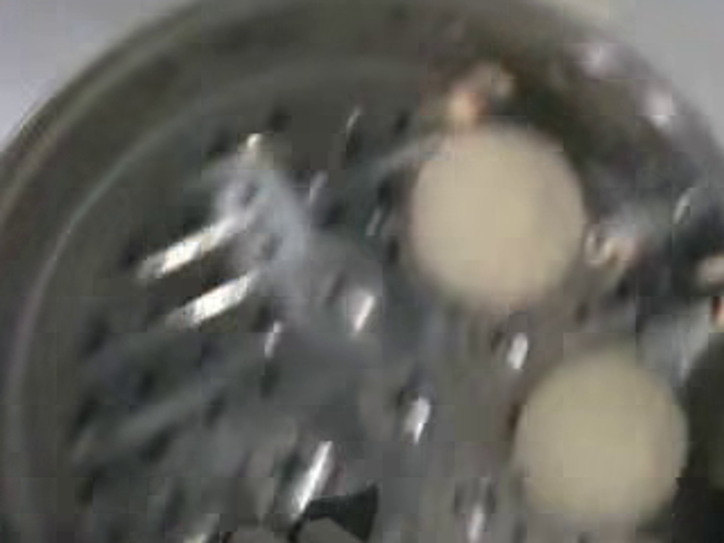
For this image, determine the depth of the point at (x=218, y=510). Its depth is about 11.5 inches.
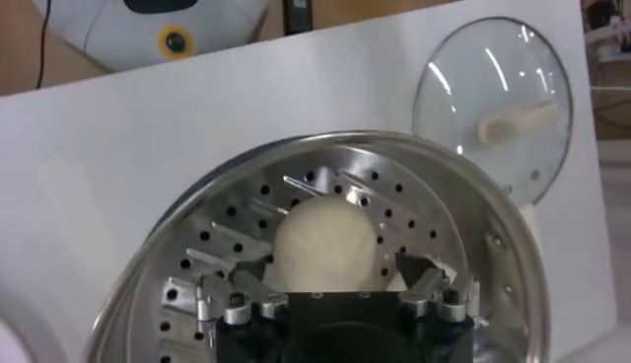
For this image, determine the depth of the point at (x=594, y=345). Its depth is about 22.5 inches.
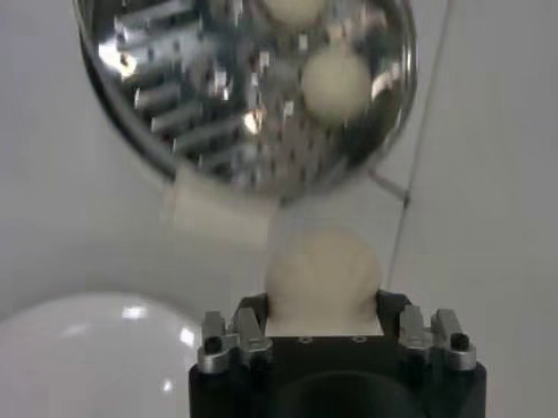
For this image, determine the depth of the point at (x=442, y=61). Its depth is about 26.2 inches.
